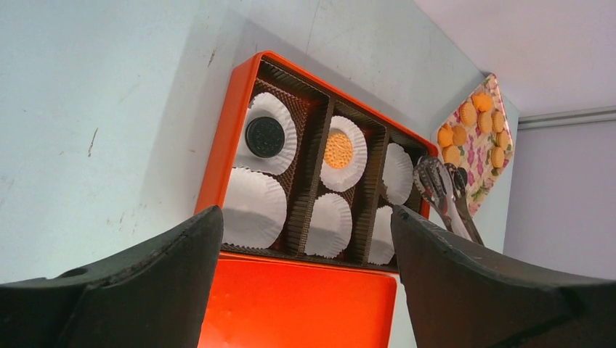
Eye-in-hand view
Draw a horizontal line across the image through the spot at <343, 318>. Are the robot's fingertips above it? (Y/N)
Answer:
Y.
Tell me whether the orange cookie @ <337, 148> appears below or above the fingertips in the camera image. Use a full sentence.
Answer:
In the camera image, the orange cookie @ <337, 148> is above the fingertips.
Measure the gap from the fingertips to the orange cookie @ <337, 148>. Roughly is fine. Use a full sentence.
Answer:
Measured at the fingertips, my distance to the orange cookie @ <337, 148> is 27 centimeters.
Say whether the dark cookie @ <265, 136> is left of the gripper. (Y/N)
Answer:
Y
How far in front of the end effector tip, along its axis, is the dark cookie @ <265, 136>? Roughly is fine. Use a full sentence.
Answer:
Along where the gripper points, the separation between its tips and the dark cookie @ <265, 136> is 17 centimeters.
